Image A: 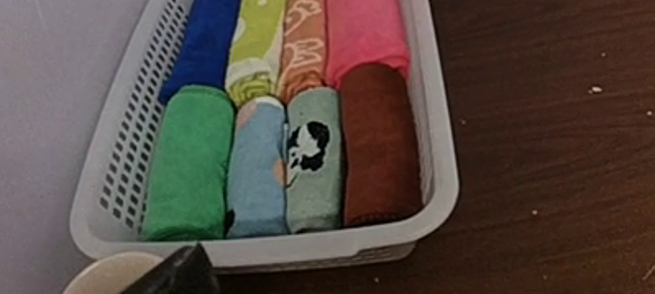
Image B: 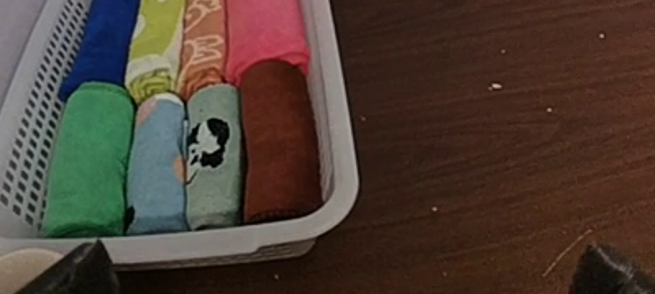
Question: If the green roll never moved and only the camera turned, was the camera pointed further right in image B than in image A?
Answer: yes

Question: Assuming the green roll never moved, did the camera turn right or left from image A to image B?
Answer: right

